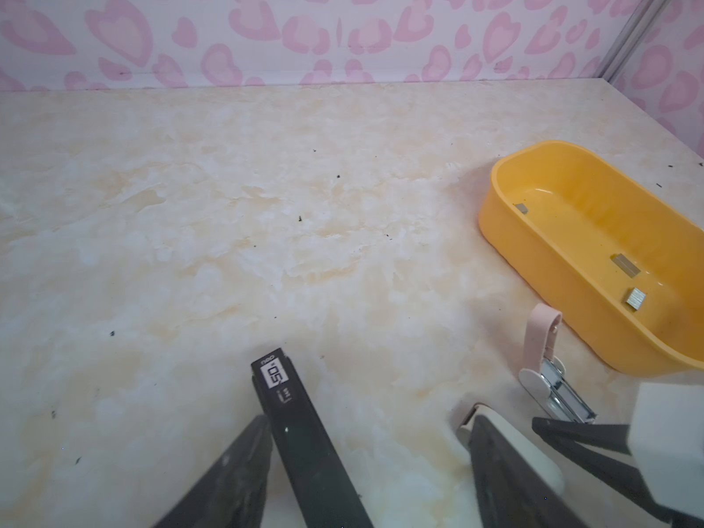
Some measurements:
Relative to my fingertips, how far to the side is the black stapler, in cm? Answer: Relative to the jaws, the side-to-side position of the black stapler is 4.3 cm left.
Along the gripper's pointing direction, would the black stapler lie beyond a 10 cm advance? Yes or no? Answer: no
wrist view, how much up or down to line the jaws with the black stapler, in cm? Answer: Aligning the fingers with the black stapler, as seen in the wrist camera, takes a vertical move of 8.1 cm down.
